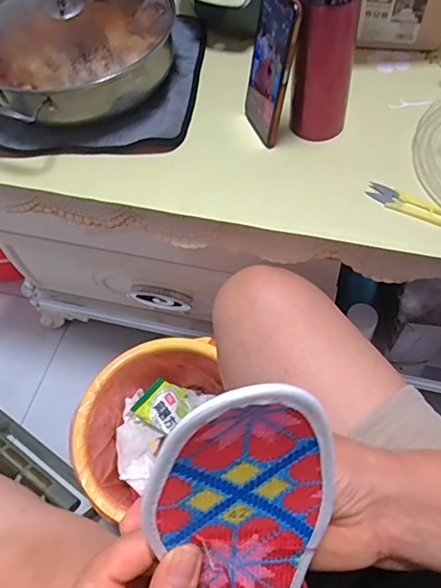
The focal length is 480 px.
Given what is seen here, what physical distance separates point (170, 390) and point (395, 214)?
16.96 inches

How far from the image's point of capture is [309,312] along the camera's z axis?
0.479 metres

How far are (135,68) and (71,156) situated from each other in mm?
135

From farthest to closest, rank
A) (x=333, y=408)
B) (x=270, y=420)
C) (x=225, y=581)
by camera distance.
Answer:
(x=333, y=408) > (x=225, y=581) > (x=270, y=420)

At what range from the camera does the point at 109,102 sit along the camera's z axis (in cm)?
58.7

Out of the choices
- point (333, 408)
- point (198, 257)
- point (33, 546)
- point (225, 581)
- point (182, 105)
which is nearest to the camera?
point (225, 581)

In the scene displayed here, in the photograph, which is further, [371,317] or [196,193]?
[371,317]

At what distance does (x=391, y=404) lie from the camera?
44.0cm

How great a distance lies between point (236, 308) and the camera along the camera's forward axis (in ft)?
1.623

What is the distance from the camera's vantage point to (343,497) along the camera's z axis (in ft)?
0.778

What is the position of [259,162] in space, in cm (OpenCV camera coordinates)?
(4.7, -16.0, 57.7)

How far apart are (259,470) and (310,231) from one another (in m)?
0.354

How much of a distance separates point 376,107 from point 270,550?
535mm

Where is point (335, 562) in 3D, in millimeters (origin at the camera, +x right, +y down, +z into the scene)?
(60, 140, 249)

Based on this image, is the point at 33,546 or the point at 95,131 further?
the point at 95,131

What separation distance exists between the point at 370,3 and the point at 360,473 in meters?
0.608

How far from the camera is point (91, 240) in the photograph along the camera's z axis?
755 millimetres

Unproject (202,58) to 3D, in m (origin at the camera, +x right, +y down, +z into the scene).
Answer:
(-0.026, -0.342, 0.689)

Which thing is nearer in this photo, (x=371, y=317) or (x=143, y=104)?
(x=143, y=104)

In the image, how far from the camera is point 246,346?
0.474 metres

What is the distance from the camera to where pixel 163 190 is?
0.567m

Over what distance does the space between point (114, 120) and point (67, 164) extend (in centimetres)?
9.3

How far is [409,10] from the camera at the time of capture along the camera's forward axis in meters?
0.605
